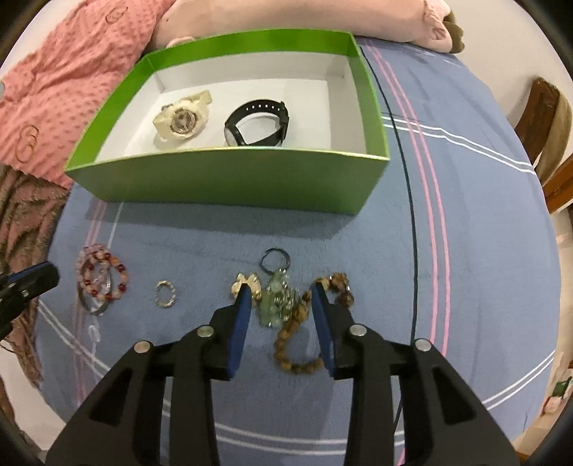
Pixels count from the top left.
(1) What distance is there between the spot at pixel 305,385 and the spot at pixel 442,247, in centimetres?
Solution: 15.9 cm
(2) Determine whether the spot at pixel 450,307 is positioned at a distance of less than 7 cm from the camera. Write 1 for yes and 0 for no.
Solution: 0
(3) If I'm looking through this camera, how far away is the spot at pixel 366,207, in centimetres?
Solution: 17.3 cm
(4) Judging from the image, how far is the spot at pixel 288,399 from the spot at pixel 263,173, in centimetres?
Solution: 15.7 cm
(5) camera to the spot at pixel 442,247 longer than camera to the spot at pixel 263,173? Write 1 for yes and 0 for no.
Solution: 1
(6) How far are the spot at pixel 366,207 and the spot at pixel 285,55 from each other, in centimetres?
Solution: 21.1 cm
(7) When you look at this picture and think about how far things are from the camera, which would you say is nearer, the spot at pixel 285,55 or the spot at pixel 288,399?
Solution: the spot at pixel 288,399
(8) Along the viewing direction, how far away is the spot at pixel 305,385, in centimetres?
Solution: 13.0 cm
